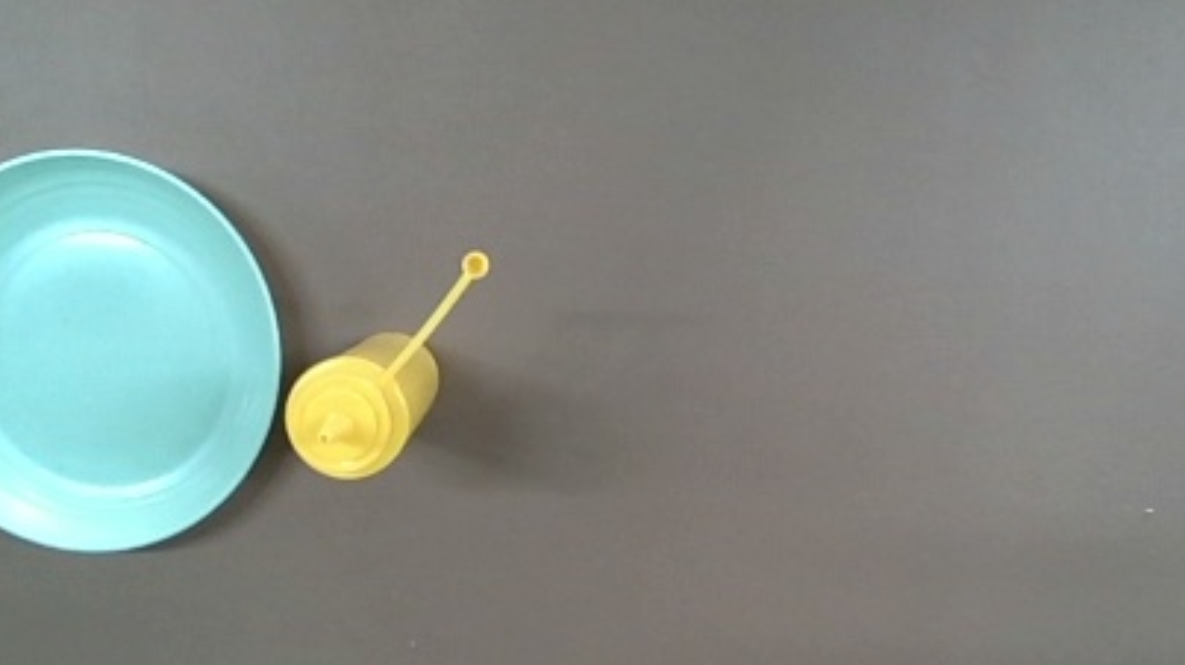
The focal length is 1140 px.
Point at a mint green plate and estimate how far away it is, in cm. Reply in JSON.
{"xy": [83, 322], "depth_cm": 57.8}
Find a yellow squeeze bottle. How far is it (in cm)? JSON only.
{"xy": [360, 404], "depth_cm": 42.8}
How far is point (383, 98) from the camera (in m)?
0.562
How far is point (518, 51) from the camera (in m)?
0.556
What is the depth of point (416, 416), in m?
0.475
